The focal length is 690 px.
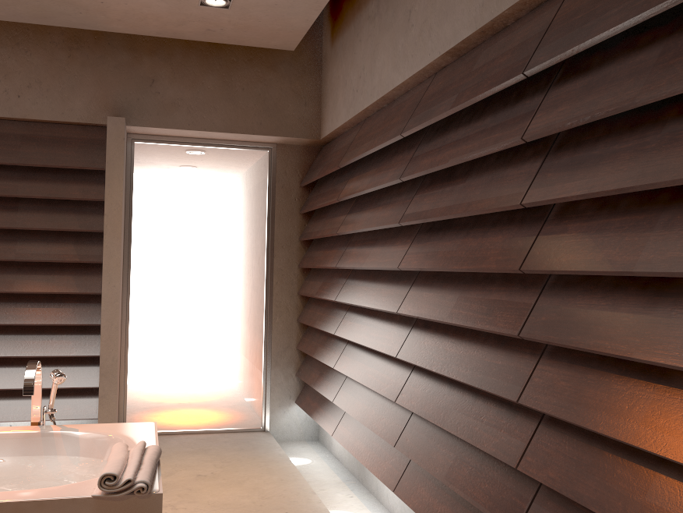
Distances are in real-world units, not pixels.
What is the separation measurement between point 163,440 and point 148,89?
2.25 meters

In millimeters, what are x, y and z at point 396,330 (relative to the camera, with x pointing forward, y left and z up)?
(3102, -247, -329)

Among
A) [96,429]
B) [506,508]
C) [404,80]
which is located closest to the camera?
[506,508]

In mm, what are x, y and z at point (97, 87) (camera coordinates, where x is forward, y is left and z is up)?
(4235, 1512, 1045)

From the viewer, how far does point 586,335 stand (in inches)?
68.0

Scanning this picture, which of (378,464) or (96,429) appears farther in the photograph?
(378,464)

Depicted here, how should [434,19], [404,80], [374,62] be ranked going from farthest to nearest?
[374,62] → [404,80] → [434,19]

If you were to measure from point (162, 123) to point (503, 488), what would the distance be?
3.15 meters

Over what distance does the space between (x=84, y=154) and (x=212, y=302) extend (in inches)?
50.2

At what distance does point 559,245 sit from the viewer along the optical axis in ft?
6.17

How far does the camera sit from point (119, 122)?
4032 millimetres

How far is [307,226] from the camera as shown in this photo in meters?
4.81

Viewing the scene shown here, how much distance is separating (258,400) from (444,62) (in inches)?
111

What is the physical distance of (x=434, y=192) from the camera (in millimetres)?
2763

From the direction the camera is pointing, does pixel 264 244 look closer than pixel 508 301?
No

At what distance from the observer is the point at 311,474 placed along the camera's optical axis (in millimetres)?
4054

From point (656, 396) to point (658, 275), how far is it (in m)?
0.28

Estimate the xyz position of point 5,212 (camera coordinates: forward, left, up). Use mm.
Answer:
(4056, 2003, 262)

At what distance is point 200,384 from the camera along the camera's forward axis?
15.3ft

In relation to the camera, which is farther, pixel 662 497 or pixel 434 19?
pixel 434 19

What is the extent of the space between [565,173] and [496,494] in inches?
39.9

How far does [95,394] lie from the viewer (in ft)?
13.8

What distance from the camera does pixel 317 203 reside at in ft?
14.4
